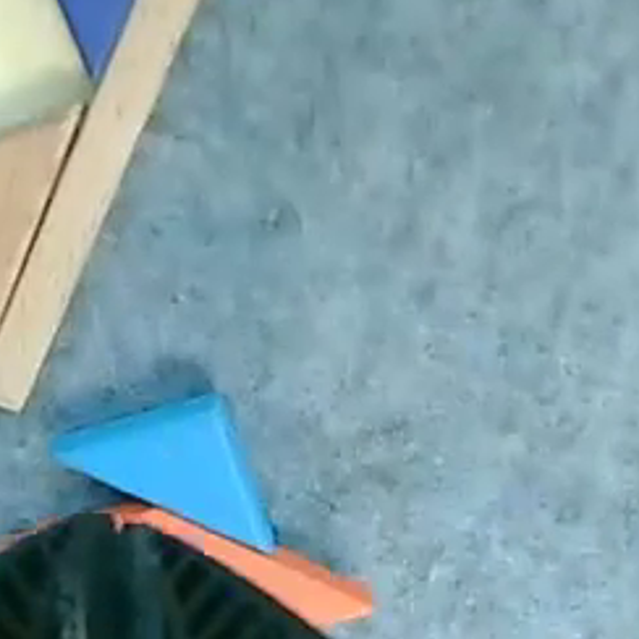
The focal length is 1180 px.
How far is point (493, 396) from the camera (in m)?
0.226
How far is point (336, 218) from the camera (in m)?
0.214
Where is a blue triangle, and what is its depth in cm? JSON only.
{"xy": [171, 456], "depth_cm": 22.2}
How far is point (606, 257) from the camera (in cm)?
21.6
